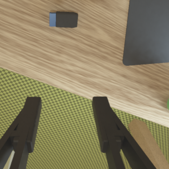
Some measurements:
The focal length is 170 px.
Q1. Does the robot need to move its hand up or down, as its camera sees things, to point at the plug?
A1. up

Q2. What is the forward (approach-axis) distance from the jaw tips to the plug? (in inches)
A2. roughly 7.3 inches

